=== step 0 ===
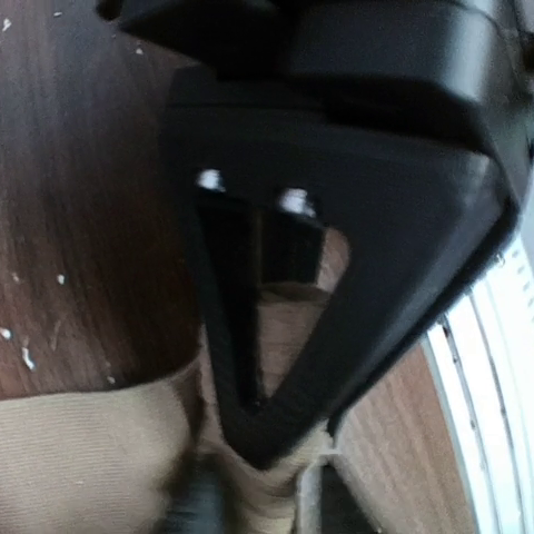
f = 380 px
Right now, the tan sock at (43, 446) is six centimetres from the gripper tips.
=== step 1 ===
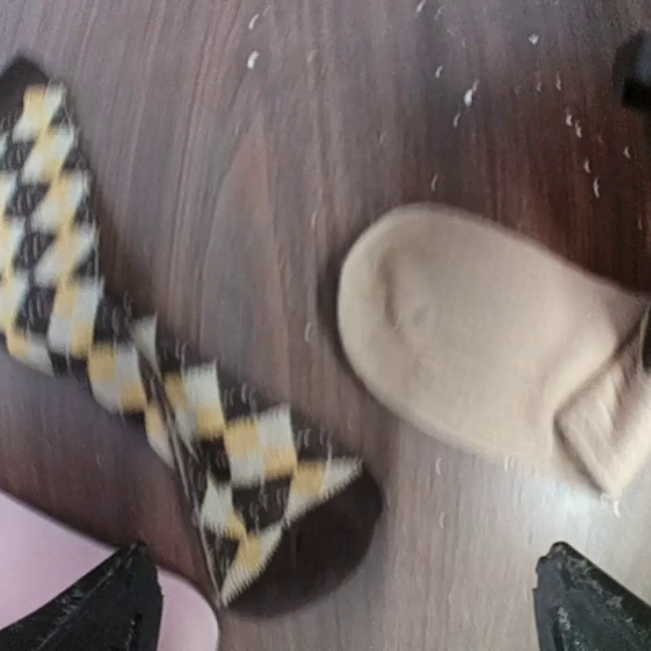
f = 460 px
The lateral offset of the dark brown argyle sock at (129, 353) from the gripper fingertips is eight centimetres left.
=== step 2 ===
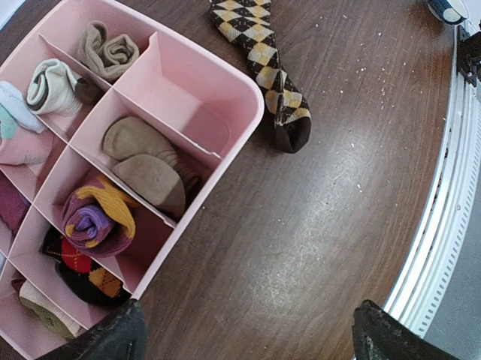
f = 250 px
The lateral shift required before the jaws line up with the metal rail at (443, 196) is thirty-one centimetres right.
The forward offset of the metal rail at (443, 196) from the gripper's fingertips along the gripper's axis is twenty-three centimetres.
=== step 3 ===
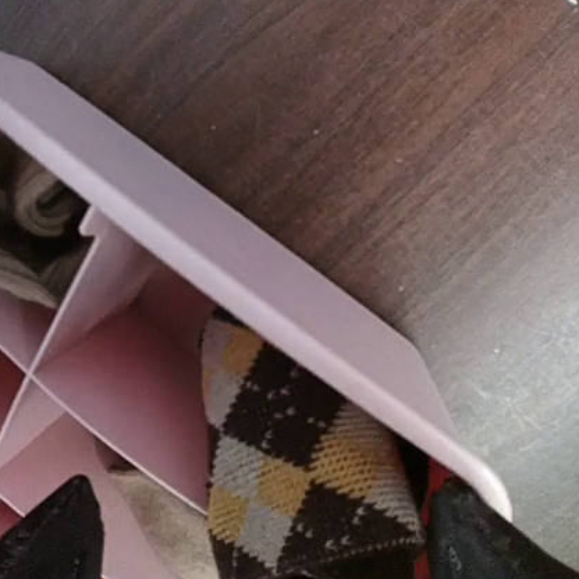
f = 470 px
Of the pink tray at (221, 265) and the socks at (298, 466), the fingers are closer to the socks.
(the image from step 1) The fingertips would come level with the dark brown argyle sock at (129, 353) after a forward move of seven centimetres.
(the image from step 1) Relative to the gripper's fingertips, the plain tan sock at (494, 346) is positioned five centimetres right, two centimetres up and eight centimetres forward.
